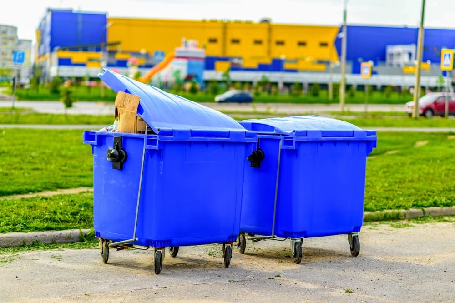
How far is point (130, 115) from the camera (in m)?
5.781
